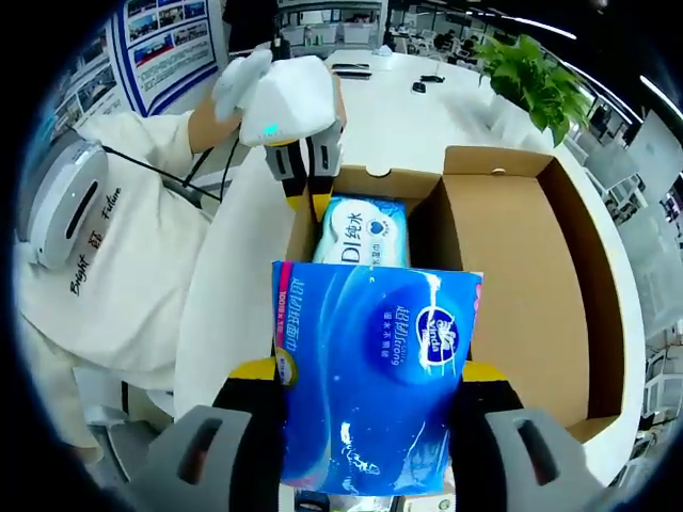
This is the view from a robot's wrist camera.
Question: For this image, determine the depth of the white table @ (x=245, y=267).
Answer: 10.8 inches

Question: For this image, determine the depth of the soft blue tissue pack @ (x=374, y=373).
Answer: 2.9 inches

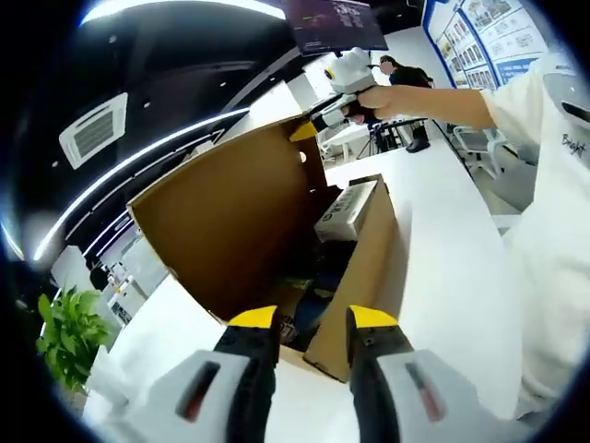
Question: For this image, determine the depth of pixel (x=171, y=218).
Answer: 6.4 inches

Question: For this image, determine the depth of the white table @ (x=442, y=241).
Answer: 9.3 inches

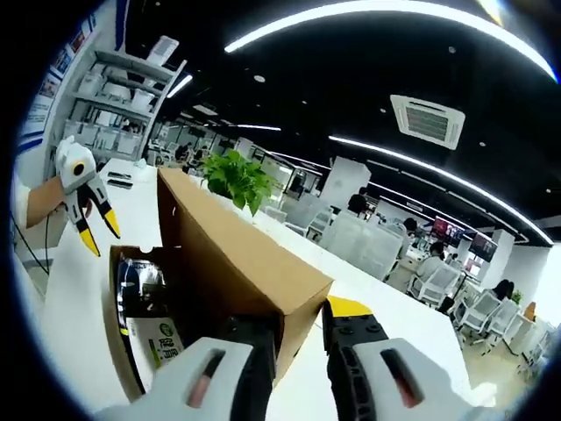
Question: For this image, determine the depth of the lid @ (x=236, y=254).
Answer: 3.8 inches

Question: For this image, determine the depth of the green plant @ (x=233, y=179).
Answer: 27.9 inches

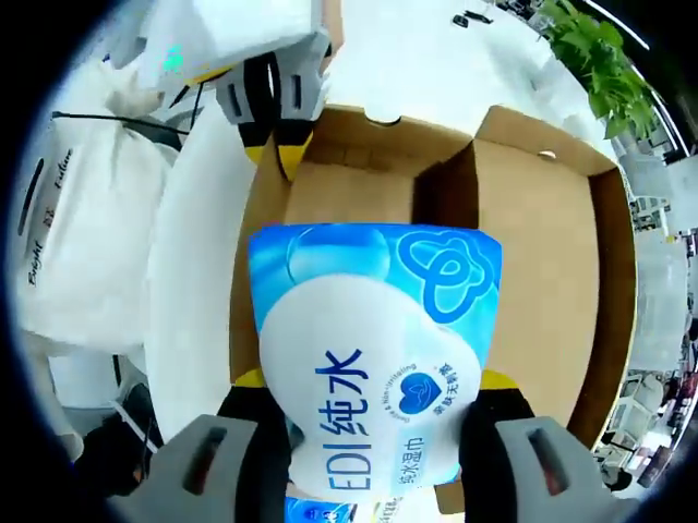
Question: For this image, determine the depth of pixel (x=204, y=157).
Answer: 8.1 inches

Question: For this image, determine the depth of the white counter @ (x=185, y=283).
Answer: 7.6 inches

